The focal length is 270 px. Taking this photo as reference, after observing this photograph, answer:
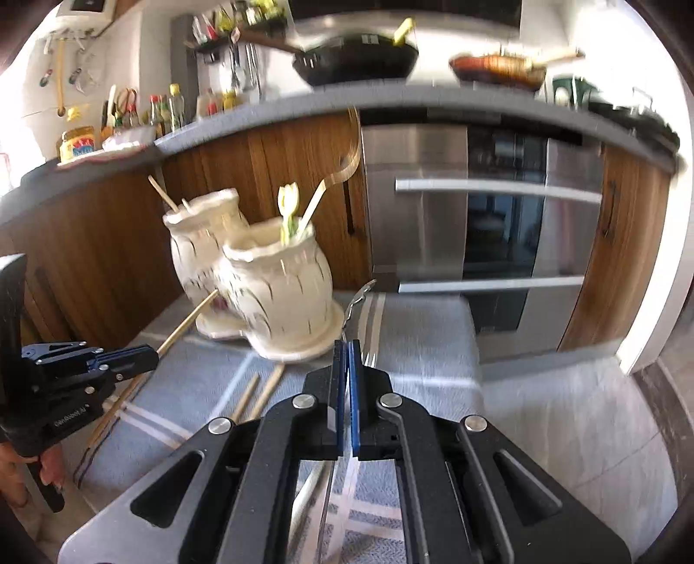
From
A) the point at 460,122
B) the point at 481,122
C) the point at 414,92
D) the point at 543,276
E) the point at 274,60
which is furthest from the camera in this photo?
the point at 274,60

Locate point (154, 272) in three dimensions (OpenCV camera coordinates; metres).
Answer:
(-0.436, -0.028, 0.503)

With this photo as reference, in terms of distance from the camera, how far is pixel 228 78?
794mm

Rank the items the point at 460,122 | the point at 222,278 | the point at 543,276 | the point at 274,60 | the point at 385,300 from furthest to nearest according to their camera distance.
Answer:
the point at 274,60 > the point at 543,276 > the point at 460,122 > the point at 385,300 > the point at 222,278

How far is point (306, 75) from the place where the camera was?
0.549m

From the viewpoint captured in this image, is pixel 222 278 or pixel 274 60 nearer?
pixel 222 278

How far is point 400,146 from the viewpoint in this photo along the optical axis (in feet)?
1.423

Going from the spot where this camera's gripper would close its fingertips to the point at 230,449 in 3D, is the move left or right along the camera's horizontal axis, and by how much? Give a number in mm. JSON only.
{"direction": "left", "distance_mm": 33}

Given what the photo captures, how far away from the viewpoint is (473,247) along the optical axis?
51.7 centimetres

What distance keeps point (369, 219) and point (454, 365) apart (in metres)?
0.360

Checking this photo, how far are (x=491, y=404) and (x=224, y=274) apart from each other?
2.622 feet

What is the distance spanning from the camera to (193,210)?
20.6 cm

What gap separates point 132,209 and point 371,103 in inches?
20.61

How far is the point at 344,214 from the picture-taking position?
1.673ft

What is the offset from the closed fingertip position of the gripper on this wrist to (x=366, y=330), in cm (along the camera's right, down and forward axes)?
(2.2, 1.1, 14.3)

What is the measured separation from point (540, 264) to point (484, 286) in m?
0.175

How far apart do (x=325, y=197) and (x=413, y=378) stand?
38.9cm

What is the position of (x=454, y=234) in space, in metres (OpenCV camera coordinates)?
(0.225, -0.102, 0.507)

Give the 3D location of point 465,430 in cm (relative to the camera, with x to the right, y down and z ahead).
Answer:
(3.4, 4.1, 6.2)

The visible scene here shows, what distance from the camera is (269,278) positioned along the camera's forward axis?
195 mm

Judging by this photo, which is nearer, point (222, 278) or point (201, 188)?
point (222, 278)

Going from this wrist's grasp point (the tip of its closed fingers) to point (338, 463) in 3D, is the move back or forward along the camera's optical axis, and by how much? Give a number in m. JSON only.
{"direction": "forward", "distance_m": 0.026}

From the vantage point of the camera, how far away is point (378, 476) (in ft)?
0.469

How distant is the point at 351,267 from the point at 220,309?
35.6cm

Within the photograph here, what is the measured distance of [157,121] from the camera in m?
0.611

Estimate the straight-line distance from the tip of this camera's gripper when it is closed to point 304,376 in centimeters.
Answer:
12.0

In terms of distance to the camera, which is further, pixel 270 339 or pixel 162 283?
pixel 162 283
